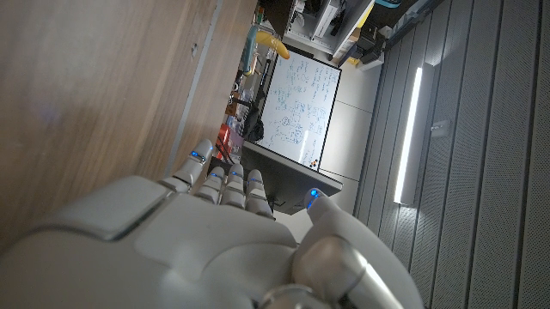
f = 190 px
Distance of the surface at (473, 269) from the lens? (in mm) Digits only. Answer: 1143
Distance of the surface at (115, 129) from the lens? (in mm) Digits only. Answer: 142
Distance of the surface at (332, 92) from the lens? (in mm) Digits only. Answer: 2245
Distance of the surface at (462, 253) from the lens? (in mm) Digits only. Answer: 1216
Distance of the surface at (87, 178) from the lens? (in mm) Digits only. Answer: 129
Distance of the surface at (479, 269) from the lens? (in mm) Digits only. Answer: 1114
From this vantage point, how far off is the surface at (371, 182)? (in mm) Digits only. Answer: 2244
